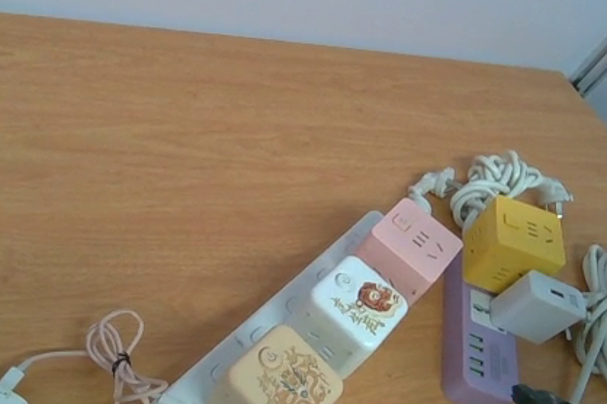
<question>To push the beige cube adapter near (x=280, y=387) toward the white plug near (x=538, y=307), should I put my hand on the left or right side of the beige cube adapter, as seen from the camera?</question>
<answer>left</answer>
<question>If someone said the beige cube adapter is to the right of the white plug in this photo, would they be wrong?</question>
<answer>yes</answer>
